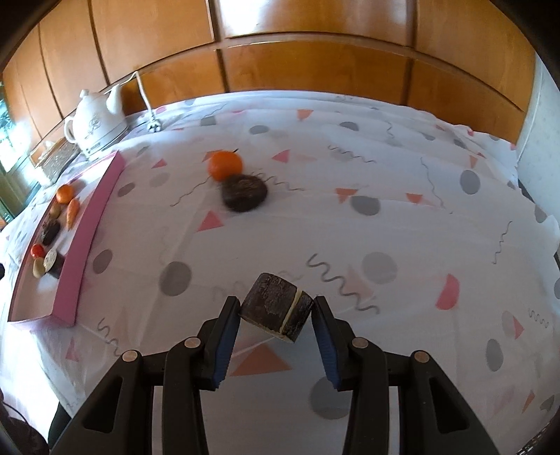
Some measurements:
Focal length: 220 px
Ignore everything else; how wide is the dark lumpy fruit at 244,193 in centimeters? 4.3 cm
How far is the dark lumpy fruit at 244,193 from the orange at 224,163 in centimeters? 4.9 cm
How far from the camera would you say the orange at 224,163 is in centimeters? 20.8 cm
